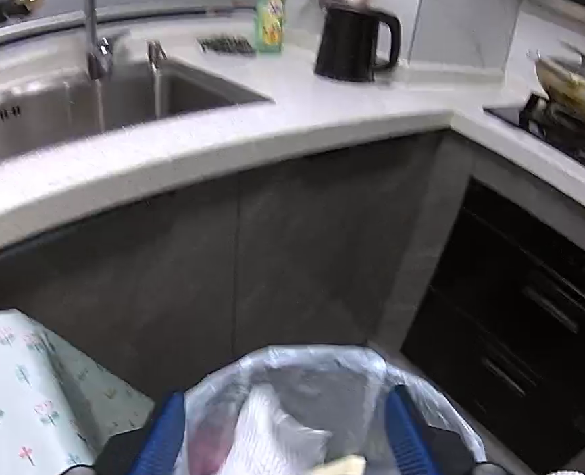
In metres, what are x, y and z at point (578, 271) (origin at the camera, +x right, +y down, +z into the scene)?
(0.571, 0.050, 0.687)

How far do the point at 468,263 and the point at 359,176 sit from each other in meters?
0.377

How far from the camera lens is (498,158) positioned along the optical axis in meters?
0.761

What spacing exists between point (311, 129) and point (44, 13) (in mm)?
700

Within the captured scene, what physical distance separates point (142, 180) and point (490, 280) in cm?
77.0

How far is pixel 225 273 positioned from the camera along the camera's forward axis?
631 mm

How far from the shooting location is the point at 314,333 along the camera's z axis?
3.097ft

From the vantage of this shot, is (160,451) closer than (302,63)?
Yes

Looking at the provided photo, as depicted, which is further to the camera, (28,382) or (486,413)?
(486,413)

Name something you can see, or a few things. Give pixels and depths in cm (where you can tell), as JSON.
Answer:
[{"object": "clear plastic bag", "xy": [453, 419]}, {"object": "white counter", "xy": [180, 157], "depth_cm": 45.8}]

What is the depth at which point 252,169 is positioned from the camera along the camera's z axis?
0.558 metres

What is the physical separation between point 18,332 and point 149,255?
0.226 metres

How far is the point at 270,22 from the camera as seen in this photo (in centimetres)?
91.7

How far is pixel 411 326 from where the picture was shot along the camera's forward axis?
3.644 ft

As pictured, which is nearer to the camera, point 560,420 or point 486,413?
point 560,420

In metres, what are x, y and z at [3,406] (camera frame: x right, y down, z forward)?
(-0.222, 0.122, 0.241)

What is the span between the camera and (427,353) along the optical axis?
1.090m

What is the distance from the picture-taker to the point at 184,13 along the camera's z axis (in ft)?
3.113
